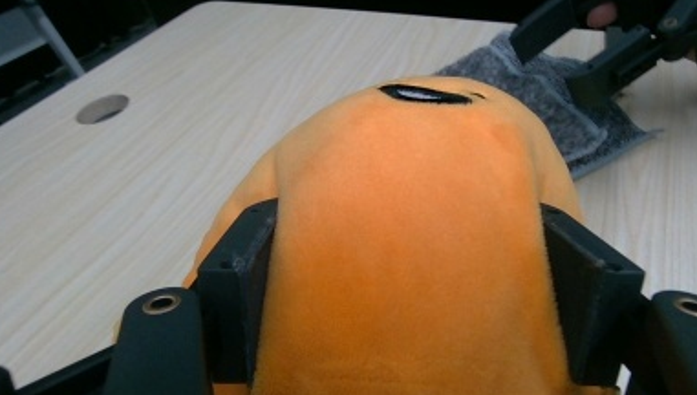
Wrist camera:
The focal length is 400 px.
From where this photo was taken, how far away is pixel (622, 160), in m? 0.255
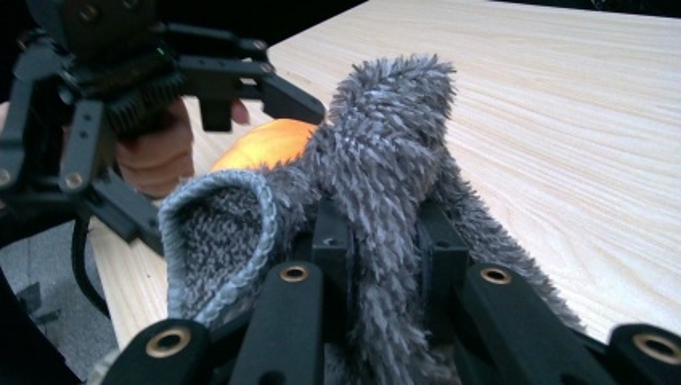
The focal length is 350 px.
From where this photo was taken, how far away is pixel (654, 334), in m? 0.054
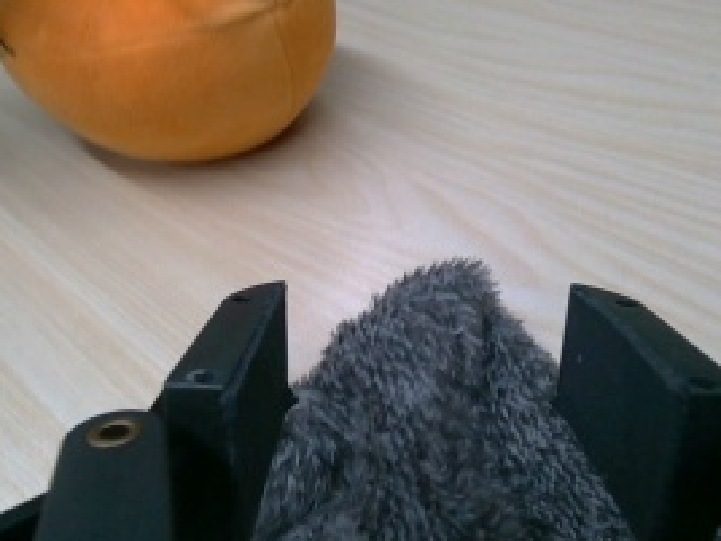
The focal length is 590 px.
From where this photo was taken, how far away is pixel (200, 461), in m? 0.072
